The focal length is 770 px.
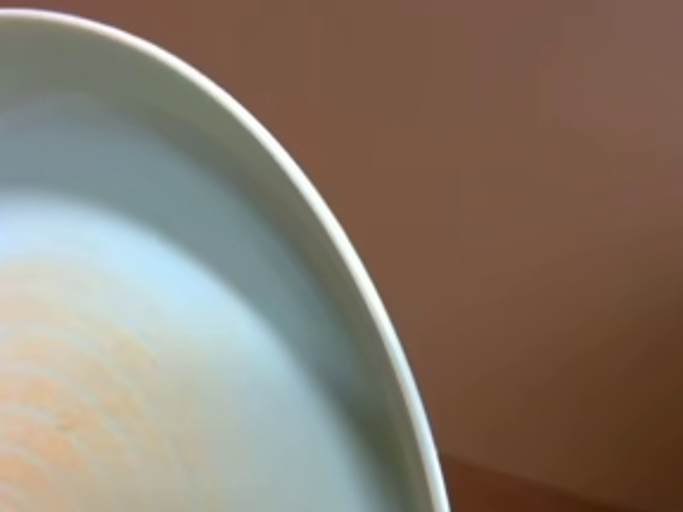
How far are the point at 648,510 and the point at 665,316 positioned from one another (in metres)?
0.319

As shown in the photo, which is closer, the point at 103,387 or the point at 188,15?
the point at 103,387

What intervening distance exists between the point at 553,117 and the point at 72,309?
0.448 metres

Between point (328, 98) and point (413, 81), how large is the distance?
0.056m

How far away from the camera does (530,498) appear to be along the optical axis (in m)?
0.758

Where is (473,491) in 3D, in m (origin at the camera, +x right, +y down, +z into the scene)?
(0.126, 0.225, 0.716)

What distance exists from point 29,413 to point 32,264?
0.026 meters

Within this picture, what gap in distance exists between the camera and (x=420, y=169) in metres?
0.539

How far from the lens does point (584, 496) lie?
0.821 meters

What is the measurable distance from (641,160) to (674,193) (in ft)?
0.166

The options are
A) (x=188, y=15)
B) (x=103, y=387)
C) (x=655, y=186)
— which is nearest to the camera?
(x=103, y=387)

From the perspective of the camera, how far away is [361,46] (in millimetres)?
480

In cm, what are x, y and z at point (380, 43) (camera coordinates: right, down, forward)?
(2.6, -13.0, 48.0)

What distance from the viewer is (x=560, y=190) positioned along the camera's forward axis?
0.569 metres

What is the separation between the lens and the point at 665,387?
73.1 cm

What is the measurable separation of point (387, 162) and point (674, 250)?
27.1 centimetres

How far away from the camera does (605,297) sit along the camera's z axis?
25.37 inches

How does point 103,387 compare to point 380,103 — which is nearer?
point 103,387

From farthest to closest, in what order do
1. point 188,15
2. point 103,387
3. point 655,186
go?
point 655,186 > point 188,15 > point 103,387

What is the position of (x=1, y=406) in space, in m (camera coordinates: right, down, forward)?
(-0.059, 0.027, 0.143)

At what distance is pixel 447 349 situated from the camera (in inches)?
25.67

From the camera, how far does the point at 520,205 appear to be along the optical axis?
57.1 cm

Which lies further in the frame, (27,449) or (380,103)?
(380,103)
